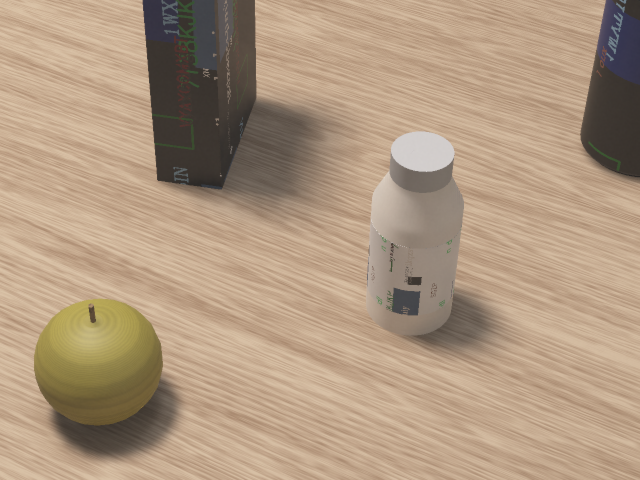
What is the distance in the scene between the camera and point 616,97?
0.752 m

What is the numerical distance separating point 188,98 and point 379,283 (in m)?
0.151

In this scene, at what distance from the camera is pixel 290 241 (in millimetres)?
738

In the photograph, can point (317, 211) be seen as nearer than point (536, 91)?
Yes

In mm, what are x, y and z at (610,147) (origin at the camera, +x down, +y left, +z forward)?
(-53, -167, 774)

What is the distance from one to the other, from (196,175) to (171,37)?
93 mm

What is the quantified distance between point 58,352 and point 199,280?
0.122 meters

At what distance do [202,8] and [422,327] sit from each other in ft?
0.649

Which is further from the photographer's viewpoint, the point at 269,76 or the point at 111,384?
the point at 269,76

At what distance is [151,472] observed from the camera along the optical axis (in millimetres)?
622

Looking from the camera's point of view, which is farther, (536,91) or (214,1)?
(536,91)

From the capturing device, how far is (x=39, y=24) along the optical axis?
88.7 cm

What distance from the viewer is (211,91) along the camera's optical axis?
28.38 inches

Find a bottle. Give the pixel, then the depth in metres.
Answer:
(414, 237), 0.642 metres

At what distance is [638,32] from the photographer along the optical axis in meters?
0.718

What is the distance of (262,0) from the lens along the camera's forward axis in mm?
913

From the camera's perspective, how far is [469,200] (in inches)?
30.16

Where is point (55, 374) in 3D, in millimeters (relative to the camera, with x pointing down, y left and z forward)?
(61, 120, 609)
